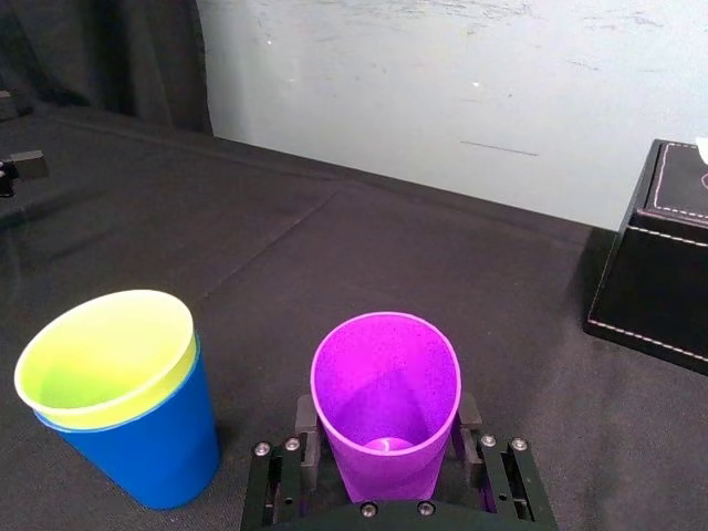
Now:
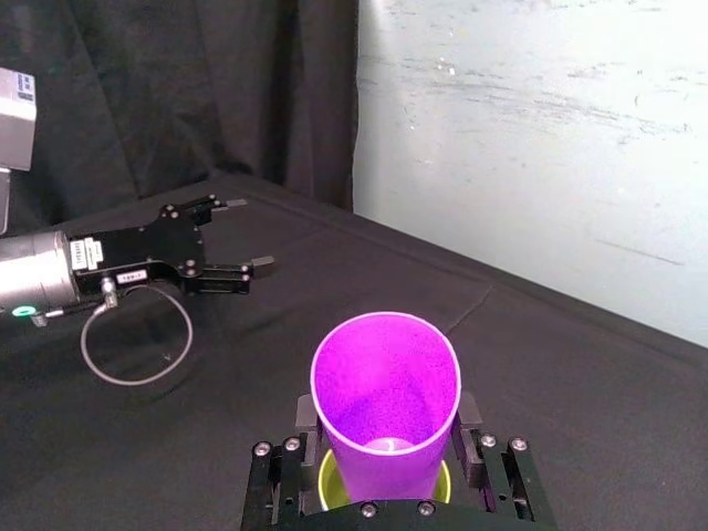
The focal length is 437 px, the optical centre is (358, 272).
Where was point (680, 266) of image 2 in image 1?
[536, 156]
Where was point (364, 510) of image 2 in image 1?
on the gripper
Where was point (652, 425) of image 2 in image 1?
[485, 286]
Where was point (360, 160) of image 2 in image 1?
[222, 88]
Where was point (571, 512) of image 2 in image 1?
hidden
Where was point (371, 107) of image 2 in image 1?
[223, 24]
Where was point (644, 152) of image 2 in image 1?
[491, 40]
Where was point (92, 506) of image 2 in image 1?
out of view
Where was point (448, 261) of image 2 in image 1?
[299, 166]
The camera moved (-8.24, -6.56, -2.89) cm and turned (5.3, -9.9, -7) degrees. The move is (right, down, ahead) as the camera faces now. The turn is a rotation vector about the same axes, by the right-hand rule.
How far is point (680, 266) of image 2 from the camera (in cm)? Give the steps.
In image 1: (536, 156)
Lens distortion: small
With the camera's turn undone = (536, 156) rotated by (-5.3, 9.9, 7) degrees = (639, 218)
Disparity in y = 218 − 266 = -48 px
Pixels from centre = 218 − 272 = -54 px
Depth = (focal length × move down − pixels from centre × move ahead) ÷ disparity = (437 × (-6.56) − (-54) × (-2.89)) ÷ (-48) = (-2866.72 − 156.06) ÷ (-48) = -3022.78 ÷ (-48) = 63.0 cm
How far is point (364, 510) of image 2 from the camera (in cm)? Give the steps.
In image 1: it moves with the camera, so can't triangulate
Depth ≈ 11.8 cm
